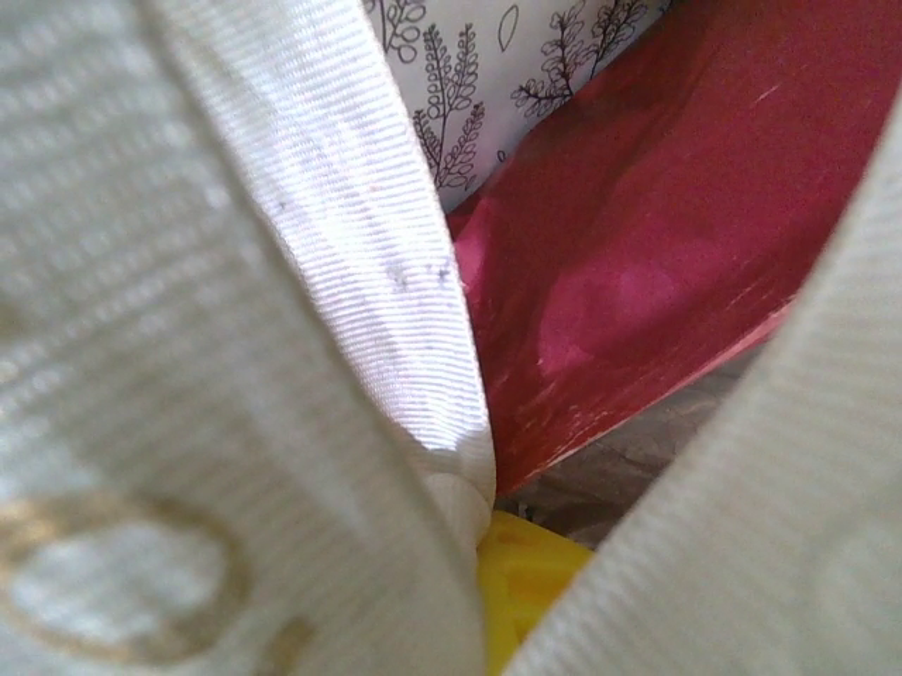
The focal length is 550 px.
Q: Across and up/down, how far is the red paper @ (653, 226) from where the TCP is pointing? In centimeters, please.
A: right: 2.6, up: 5.2
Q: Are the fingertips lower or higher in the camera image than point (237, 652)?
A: higher
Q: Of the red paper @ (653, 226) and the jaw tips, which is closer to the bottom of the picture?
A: the jaw tips
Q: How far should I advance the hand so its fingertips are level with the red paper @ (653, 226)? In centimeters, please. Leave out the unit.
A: 0.8
